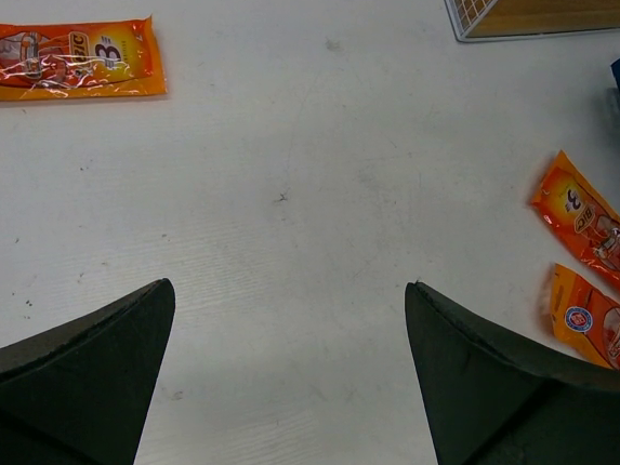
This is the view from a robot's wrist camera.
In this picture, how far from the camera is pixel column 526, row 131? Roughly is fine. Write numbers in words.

Forty-six centimetres

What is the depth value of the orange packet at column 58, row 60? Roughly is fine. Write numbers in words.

Thirty-five centimetres

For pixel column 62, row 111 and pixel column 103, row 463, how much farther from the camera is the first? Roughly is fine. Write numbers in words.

Twenty-six centimetres

